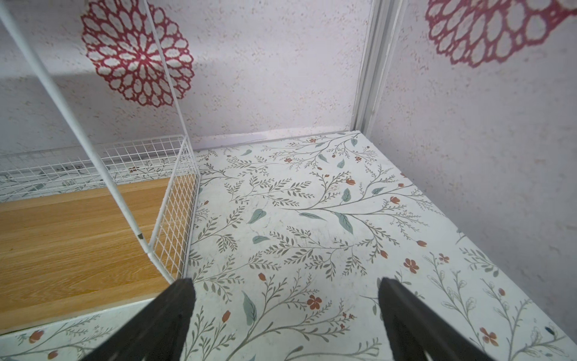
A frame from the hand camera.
Question: depth from camera for the spot at column 461, row 273
Answer: ~23.9 centimeters.

Question: Is the spot at column 330, row 163 less than 17 centimeters away from where the picture was taken? (yes/no)
Answer: No.

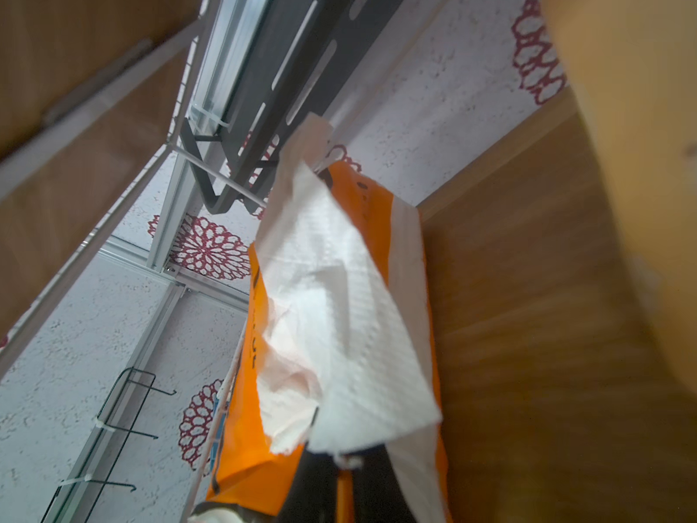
Question: depth from camera for the spot at column 243, row 41
Answer: ~25.2 centimeters.

Question: Is the spot at column 586, row 334 less than 5.8 centimeters away from where the picture was taken? (yes/no)
Answer: No.

